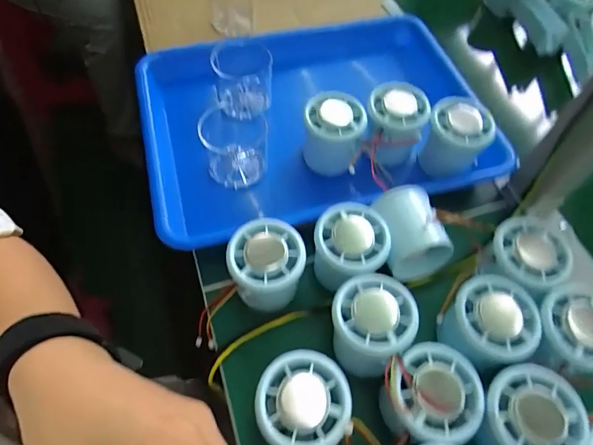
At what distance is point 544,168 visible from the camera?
1.138ft

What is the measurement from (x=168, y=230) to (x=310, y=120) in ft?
0.503

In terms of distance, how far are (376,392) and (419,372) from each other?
2.26 inches

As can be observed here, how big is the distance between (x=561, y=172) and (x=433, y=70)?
8.57 inches

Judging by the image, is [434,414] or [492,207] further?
[492,207]

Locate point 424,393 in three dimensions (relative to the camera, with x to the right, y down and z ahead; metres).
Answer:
(0.078, 0.105, 0.255)

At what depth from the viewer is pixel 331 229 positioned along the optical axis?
318mm

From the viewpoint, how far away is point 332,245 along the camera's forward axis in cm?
30.7

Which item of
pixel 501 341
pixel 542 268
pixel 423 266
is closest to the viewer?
pixel 501 341

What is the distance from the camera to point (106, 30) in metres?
0.988

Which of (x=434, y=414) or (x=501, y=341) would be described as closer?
(x=434, y=414)

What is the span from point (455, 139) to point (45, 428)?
345 mm

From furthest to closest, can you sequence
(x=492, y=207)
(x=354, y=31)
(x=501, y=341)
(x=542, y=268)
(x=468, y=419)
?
1. (x=354, y=31)
2. (x=492, y=207)
3. (x=542, y=268)
4. (x=501, y=341)
5. (x=468, y=419)

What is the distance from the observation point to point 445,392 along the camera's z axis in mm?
258

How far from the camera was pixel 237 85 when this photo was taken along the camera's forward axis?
44.8cm

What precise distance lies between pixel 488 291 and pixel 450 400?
0.083 metres

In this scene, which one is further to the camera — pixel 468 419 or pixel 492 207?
pixel 492 207

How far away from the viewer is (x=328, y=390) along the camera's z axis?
25.5 cm

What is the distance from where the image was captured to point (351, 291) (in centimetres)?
29.0

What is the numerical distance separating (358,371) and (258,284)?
9.7 centimetres

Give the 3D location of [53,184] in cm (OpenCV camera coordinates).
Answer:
(-39.8, -6.3, 68.0)

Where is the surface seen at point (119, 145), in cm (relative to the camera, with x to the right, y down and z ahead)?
(-53.2, -23.3, 125.2)

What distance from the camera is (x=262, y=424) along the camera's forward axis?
0.242 metres
